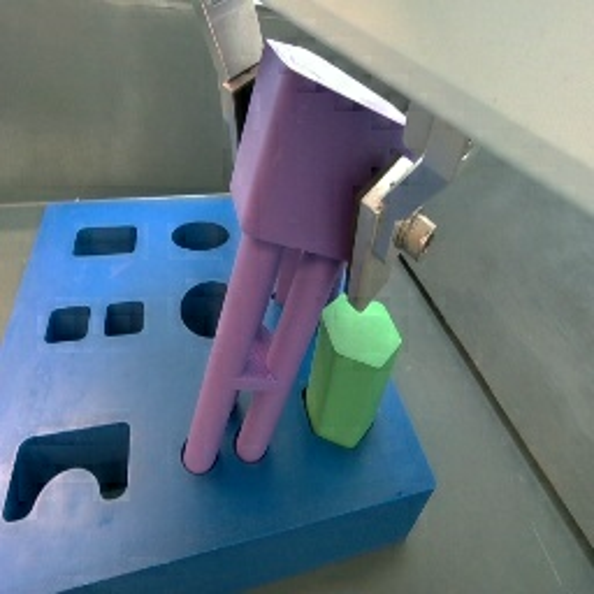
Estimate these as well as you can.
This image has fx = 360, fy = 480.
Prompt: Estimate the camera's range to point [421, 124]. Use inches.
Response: about 3.6 inches

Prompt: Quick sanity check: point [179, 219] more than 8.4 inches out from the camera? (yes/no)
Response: yes

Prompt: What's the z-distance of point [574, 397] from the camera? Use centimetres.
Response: about 25.9 centimetres

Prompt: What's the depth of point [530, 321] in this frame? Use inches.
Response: about 11.6 inches

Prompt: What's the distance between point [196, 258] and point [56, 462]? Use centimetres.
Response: about 13.4 centimetres

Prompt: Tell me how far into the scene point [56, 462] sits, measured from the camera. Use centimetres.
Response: about 18.9 centimetres

